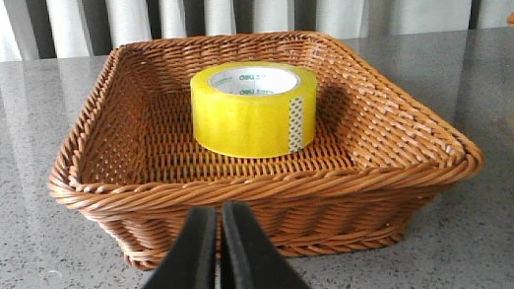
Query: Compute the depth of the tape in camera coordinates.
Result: The tape sits about 15 inches away.
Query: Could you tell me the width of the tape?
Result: That'd be about 4 inches.
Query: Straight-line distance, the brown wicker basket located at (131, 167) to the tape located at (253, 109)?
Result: They're about 4 inches apart.
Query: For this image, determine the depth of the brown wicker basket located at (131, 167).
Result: 15 inches or so.
